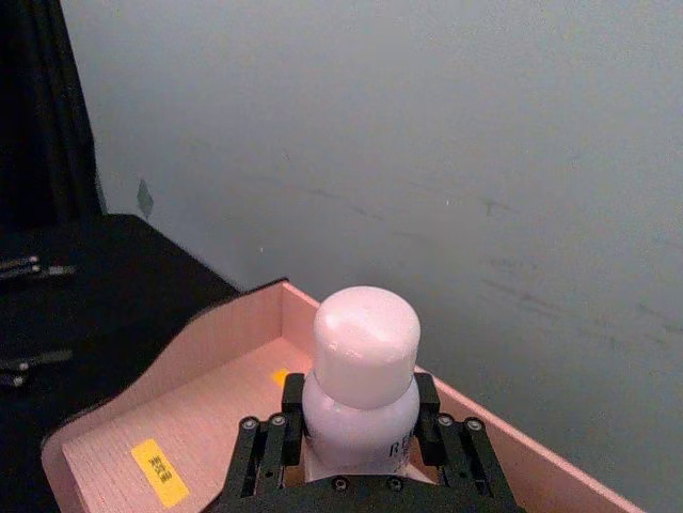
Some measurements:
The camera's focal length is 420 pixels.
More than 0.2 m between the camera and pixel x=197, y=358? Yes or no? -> Yes.
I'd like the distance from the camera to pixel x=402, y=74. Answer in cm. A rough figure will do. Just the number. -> 32
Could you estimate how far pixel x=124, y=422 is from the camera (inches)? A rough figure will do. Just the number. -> 11
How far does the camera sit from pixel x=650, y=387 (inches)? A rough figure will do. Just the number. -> 10
